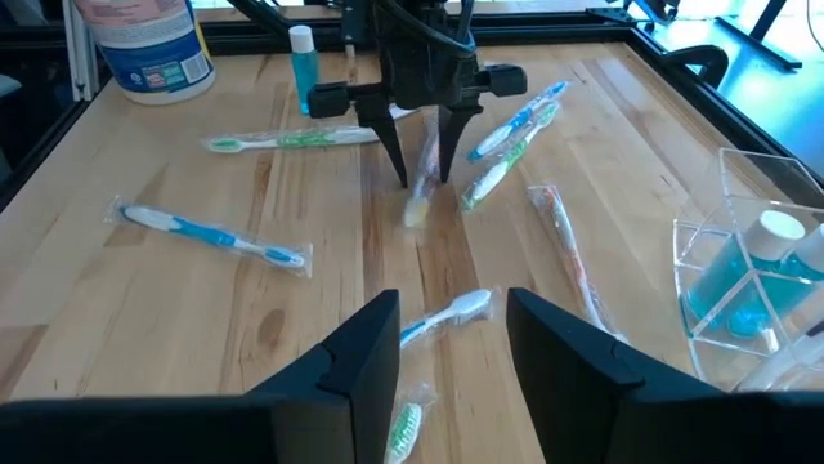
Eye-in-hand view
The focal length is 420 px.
Where should a text box go to avoid covering the cap at <777, 231>, left or right? -> left
Suppose the cap at <777, 231> is slid to the left in the camera's view while the gripper stays still. Relative to the gripper, is the cap at <777, 231> moving away from it or toward it? -> toward it
